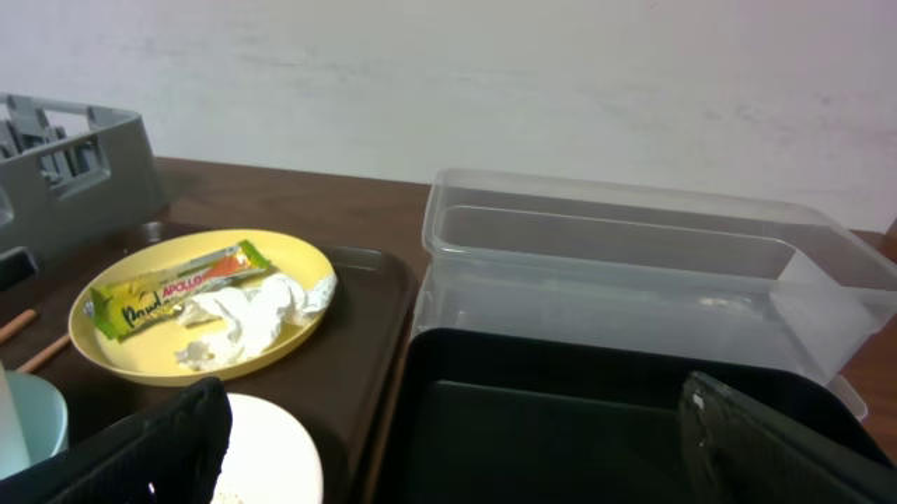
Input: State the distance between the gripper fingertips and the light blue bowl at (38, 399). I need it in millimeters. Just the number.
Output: 248
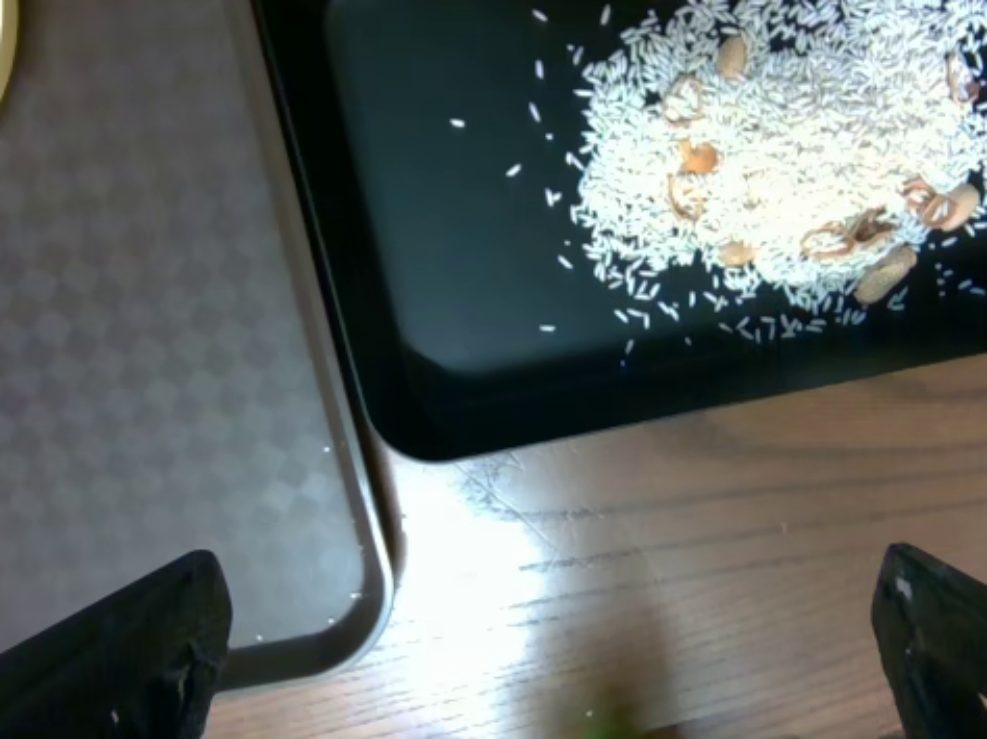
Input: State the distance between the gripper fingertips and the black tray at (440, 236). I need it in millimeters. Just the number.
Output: 197
